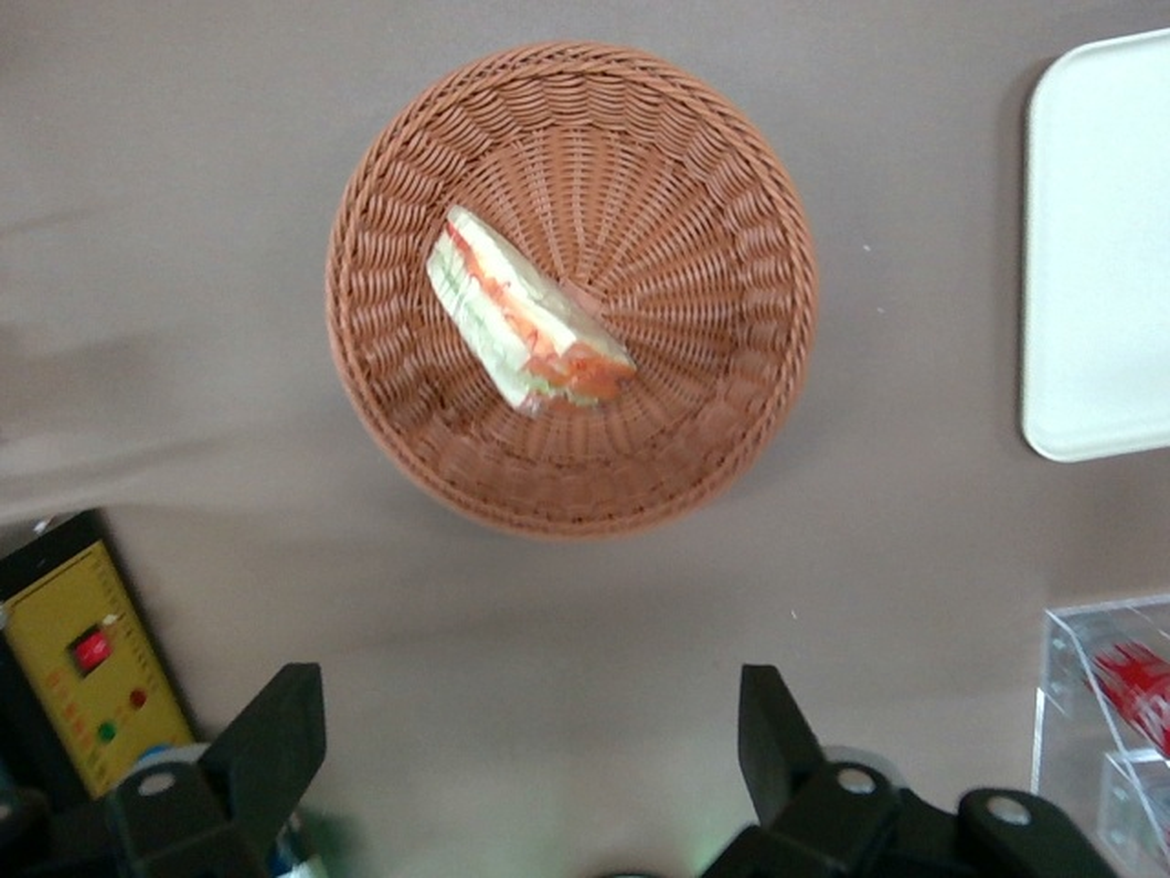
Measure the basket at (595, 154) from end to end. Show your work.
Actual size ~ 28.9 cm
Edge pixels: (571, 42), (571, 536)
Size in pixels = 536 - 42 = 494 px
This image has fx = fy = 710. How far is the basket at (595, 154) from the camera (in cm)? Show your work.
Depth = focal length * actual size / size in pixels = 710 * 28.9 / 494 = 41.5 cm
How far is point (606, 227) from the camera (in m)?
0.451
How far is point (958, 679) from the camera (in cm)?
56.9
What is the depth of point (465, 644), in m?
0.560
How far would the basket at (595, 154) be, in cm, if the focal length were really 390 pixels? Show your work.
Depth = focal length * actual size / size in pixels = 390 * 28.9 / 494 = 22.8 cm
